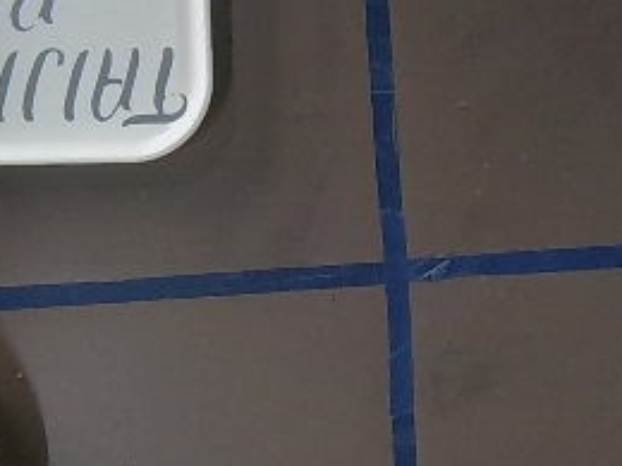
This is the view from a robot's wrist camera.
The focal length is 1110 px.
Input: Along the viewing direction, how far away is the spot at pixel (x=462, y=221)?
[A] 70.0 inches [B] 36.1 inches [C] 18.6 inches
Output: [C]
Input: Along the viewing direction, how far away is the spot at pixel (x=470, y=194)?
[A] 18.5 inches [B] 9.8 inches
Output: [A]
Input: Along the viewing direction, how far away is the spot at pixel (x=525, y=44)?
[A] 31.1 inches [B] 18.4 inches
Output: [B]
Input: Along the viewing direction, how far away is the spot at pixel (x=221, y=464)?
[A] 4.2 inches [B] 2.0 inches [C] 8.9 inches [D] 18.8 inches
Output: [D]
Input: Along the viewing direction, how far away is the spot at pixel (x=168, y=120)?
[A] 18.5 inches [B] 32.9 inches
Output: [A]
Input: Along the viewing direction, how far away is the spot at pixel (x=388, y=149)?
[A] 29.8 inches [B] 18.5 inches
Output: [B]
